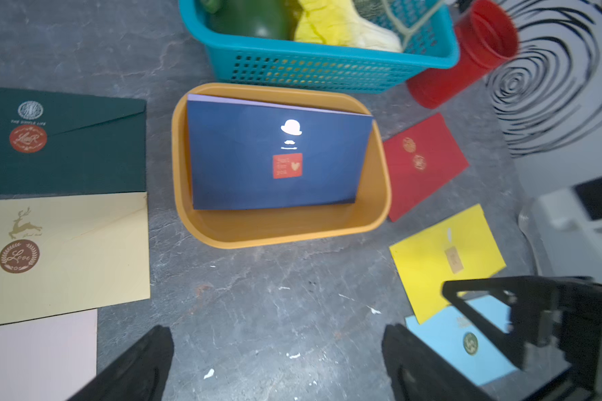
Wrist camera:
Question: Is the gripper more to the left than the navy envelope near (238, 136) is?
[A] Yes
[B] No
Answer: [B] No

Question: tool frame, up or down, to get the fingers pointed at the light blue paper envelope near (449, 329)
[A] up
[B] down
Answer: [B] down

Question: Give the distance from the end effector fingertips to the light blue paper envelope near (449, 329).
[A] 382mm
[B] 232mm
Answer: [A] 382mm

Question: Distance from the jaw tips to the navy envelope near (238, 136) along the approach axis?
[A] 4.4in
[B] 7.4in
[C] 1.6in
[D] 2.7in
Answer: [B] 7.4in

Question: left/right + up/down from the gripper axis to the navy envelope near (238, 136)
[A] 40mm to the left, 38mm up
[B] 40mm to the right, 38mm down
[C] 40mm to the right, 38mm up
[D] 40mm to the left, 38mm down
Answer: [A] 40mm to the left, 38mm up

